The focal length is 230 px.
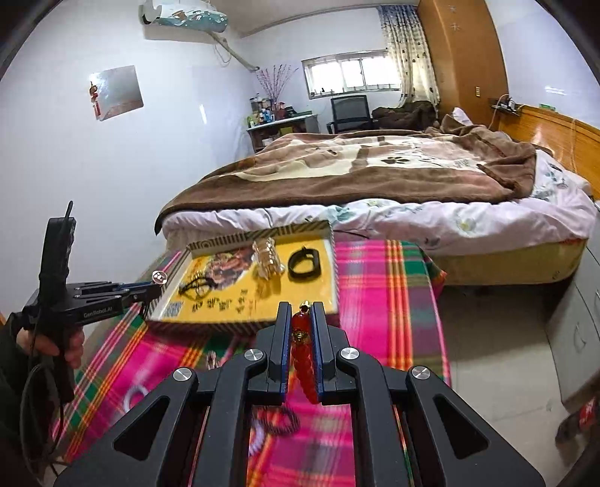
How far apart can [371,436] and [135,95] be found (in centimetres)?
195.8

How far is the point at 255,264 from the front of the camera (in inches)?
16.80

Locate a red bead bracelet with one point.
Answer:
(302,348)

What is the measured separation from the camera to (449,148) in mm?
1091

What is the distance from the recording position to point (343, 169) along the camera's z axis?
94.7 cm

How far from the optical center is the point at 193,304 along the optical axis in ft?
1.213

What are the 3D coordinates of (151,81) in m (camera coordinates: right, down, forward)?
(-1.144, -1.323, 1.146)

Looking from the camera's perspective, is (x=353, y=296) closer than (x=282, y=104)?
Yes

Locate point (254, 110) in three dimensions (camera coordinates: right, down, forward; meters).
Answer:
(-0.554, -1.787, 2.490)

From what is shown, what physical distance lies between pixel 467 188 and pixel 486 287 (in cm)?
49.0

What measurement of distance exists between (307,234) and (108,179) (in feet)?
4.649

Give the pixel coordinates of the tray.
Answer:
(240, 318)

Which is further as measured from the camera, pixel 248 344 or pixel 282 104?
pixel 282 104

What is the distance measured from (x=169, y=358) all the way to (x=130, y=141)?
1587 mm

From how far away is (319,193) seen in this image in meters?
0.773

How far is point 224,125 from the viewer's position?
2.058 meters

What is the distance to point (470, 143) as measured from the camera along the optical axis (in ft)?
3.458

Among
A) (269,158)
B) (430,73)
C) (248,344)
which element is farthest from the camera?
(430,73)

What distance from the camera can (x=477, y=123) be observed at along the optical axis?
1.253 meters

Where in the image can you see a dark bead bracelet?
(279, 420)
